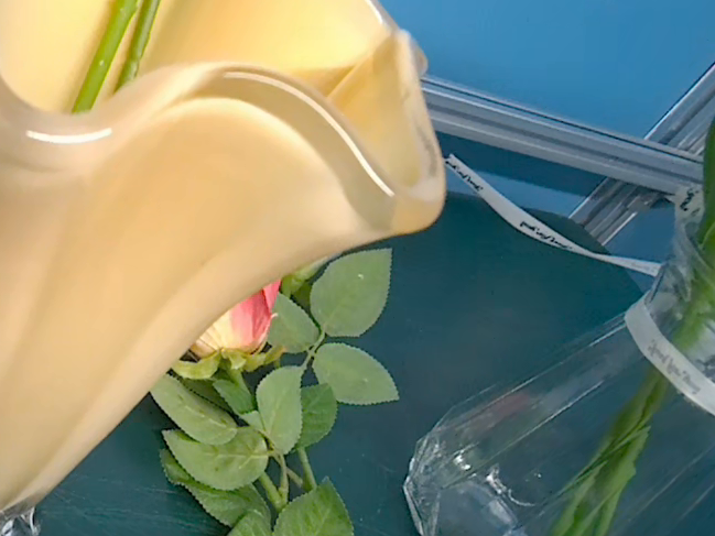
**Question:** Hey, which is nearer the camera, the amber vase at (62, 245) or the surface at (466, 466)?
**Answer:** The amber vase at (62, 245)

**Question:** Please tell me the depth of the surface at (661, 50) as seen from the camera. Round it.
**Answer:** 82 centimetres

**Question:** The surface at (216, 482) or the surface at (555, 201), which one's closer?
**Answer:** The surface at (216, 482)

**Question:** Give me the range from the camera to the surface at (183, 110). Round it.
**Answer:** 11 centimetres

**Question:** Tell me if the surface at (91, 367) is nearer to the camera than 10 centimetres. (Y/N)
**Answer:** N

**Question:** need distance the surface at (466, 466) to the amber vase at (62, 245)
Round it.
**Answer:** 31 centimetres

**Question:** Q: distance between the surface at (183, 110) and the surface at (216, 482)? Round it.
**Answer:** 26 centimetres

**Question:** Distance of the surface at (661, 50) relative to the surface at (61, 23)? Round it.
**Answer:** 72 centimetres

